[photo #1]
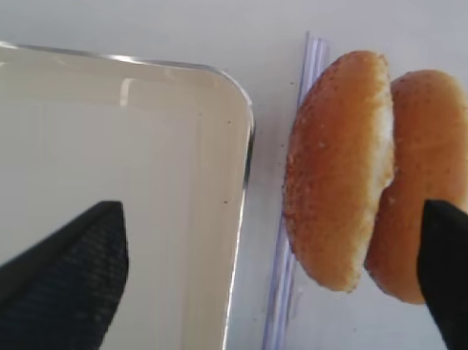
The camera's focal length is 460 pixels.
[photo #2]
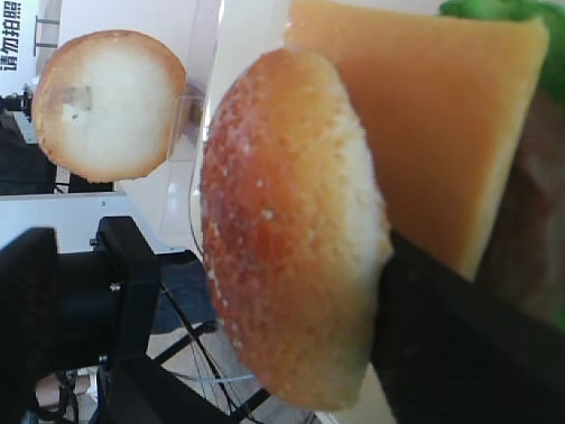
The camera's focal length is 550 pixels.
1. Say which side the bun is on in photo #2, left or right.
Left
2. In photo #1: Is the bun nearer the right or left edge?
Right
